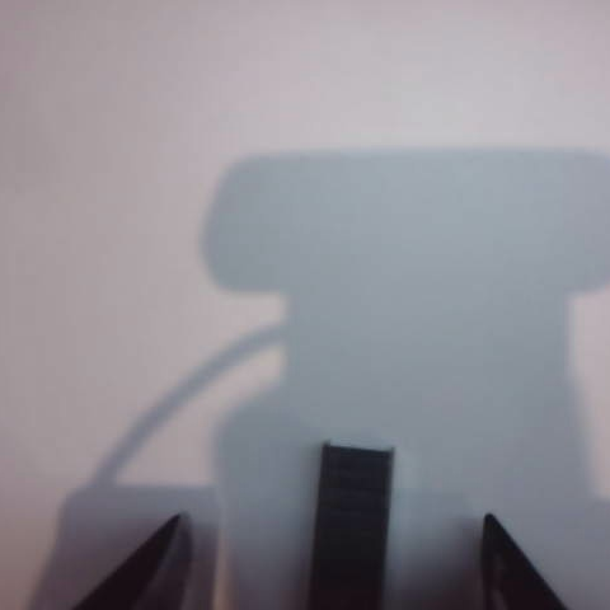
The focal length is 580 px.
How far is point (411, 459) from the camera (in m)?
0.104
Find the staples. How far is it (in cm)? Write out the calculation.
Pixel: (351, 521)
Opposite edges: (315, 526), (387, 533)
Span in the image = sqrt((387 - 315)**2 + (533 - 526)**2) = 72 px
Physical span ~ 1.2 cm
Depth = focal length * physical span / span in the image = 580 * 1.2 / 72 = 9.7 cm
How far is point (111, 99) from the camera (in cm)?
11.3
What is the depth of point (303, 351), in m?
0.107
